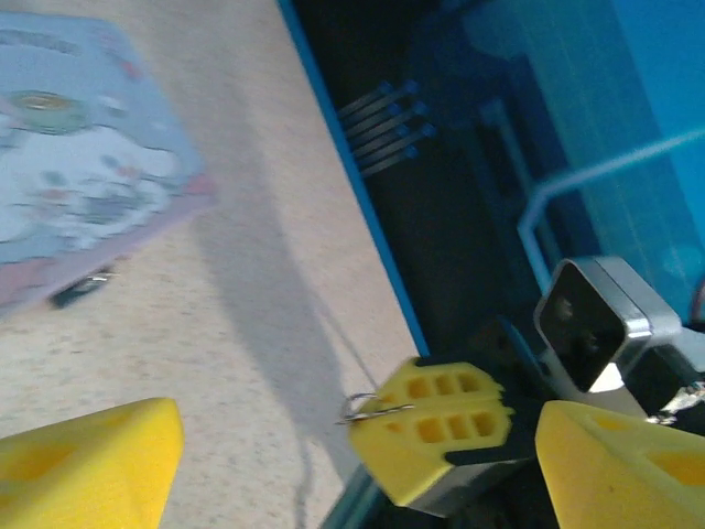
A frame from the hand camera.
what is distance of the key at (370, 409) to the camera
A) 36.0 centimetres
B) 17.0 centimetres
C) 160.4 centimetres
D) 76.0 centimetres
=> B)
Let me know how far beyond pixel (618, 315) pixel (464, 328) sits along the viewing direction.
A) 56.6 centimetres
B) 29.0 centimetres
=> A)
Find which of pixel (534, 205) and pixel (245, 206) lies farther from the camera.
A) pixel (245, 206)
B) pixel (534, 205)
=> B)
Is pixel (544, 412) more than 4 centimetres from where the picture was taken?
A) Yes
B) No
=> A)
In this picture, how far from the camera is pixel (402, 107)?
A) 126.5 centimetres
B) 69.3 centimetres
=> B)
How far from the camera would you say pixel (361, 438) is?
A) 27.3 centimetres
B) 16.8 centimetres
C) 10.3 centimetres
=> B)
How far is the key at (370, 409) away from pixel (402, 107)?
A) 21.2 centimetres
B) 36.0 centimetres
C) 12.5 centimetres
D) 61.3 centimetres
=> D)
